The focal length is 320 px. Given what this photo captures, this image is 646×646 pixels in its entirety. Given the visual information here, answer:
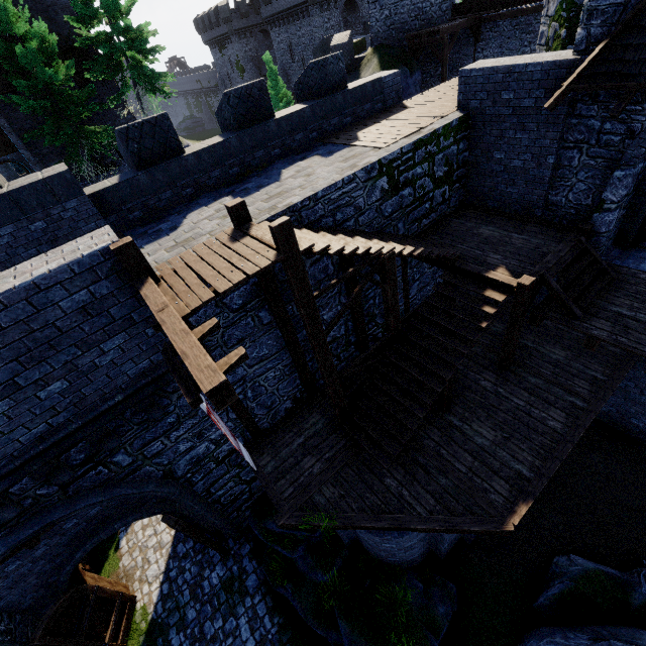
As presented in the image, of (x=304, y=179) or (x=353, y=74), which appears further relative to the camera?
(x=353, y=74)

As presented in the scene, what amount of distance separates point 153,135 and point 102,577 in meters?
13.5

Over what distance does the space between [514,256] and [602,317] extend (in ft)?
8.02

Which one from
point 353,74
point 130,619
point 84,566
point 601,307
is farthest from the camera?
point 353,74

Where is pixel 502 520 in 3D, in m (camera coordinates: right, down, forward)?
(3.97, 4.37, 7.15)

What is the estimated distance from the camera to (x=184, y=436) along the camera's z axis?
27.0ft

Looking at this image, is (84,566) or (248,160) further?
(84,566)

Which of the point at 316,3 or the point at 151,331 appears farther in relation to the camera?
the point at 316,3

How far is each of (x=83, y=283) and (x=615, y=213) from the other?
1181 cm

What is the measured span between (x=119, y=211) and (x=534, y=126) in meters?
11.0

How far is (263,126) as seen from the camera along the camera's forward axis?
9.48 m

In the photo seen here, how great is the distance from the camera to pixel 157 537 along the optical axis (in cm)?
1238

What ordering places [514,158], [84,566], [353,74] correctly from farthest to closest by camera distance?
[353,74] → [84,566] → [514,158]

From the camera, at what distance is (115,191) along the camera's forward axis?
7.99m

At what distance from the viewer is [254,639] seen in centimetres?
948

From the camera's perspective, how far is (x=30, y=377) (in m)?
5.16

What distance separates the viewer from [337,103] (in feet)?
34.7

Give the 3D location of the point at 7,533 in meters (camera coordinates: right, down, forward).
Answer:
(-6.32, 4.22, 6.48)

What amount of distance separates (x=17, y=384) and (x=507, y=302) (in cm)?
1345

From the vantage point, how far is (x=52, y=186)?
7020 mm

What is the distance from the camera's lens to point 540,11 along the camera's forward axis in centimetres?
1798

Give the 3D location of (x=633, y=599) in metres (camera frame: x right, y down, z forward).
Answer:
(7.20, 6.41, 7.50)

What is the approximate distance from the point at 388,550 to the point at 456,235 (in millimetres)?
9156
